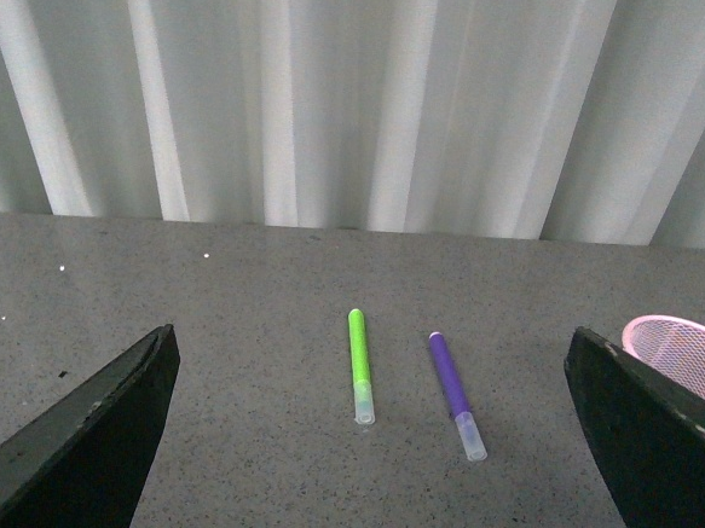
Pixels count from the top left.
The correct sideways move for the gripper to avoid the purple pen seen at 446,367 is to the left.
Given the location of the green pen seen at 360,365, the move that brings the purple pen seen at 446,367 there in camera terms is 8.0 cm left, 0.3 cm up and 0.1 cm back.
